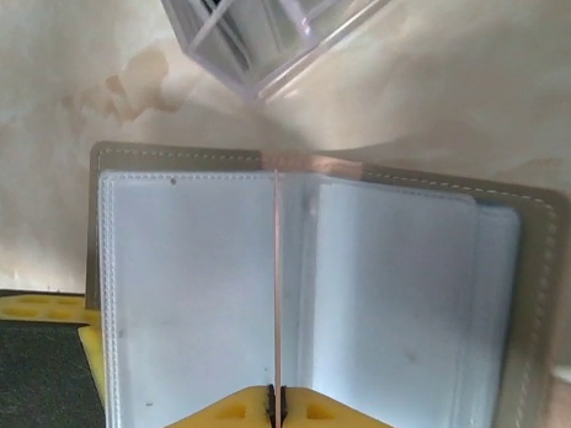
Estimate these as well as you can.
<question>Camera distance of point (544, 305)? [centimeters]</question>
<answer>About 12.7 cm.</answer>
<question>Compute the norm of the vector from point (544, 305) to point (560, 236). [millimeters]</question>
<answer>About 19 mm.</answer>
